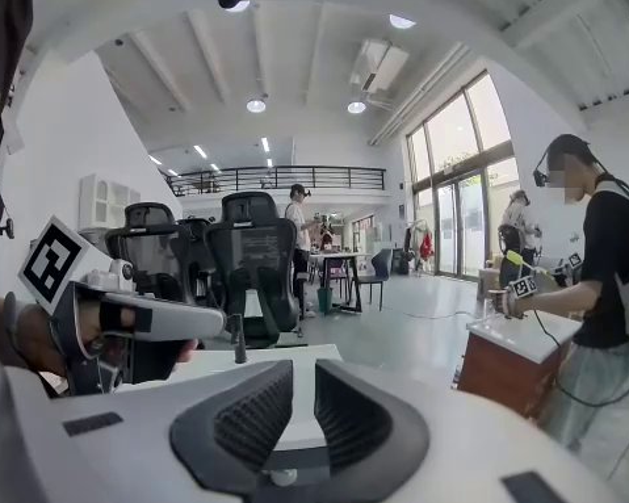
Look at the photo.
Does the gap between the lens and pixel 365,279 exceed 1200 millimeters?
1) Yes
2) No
1
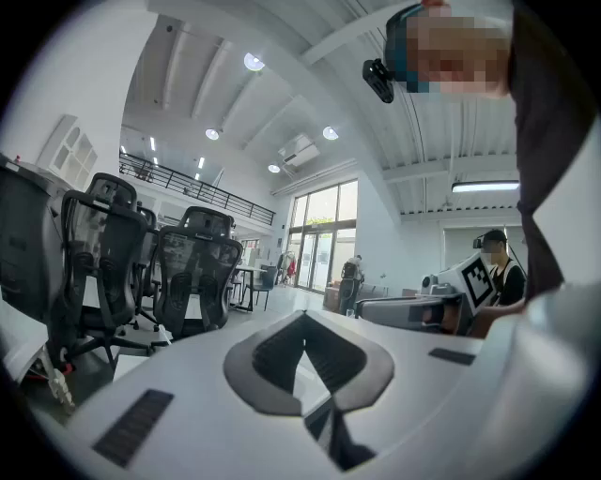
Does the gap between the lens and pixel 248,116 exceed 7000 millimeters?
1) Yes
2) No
2
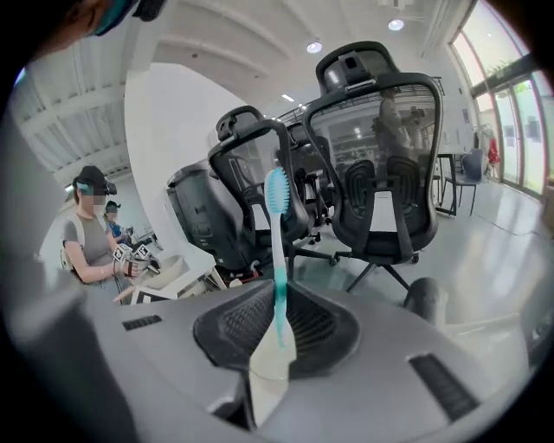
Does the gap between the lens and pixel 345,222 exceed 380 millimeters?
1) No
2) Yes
2
